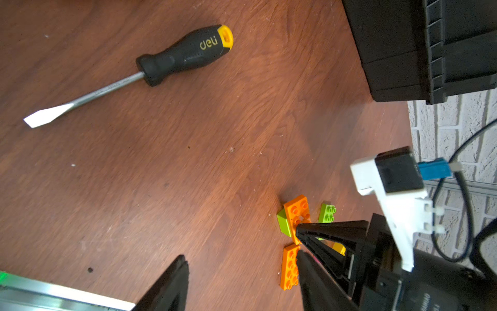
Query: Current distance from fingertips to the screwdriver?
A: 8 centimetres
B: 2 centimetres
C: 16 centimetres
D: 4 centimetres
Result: C
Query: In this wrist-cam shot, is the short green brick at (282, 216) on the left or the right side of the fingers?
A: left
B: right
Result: B
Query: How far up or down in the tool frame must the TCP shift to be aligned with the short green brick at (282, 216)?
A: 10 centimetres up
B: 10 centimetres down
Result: B
